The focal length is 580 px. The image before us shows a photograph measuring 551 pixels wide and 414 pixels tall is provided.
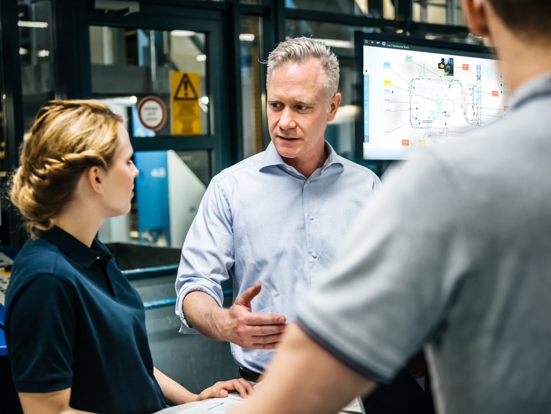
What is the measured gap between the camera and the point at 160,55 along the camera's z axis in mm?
3636

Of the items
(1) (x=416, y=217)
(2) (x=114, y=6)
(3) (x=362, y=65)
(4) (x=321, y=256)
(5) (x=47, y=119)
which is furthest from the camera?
(2) (x=114, y=6)

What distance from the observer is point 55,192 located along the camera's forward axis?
4.41 ft

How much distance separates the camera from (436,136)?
2.65m

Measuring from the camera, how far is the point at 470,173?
0.43m

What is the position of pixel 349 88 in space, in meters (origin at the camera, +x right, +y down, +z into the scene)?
(0.56, -0.90, 4.38)

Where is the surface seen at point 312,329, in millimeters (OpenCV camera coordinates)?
(28, 93, 440)

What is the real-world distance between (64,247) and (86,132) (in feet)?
0.92

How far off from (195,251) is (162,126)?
6.52 ft

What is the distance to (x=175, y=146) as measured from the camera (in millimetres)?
3647

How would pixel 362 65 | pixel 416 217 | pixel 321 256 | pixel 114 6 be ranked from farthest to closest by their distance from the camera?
pixel 114 6
pixel 362 65
pixel 321 256
pixel 416 217

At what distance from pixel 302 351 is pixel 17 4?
3.37 m

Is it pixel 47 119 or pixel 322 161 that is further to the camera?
pixel 322 161

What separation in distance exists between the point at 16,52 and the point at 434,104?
7.45 feet

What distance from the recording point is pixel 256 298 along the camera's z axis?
186 centimetres

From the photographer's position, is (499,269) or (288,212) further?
(288,212)

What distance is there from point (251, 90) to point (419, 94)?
1572 millimetres

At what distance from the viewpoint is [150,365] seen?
1.51 metres

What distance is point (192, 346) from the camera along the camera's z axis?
3.70m

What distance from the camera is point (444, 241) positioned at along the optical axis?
1.40ft

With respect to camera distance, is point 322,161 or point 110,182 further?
point 322,161

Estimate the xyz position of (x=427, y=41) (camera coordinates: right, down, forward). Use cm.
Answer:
(69, -75, 264)

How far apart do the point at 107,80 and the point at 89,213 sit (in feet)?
7.38
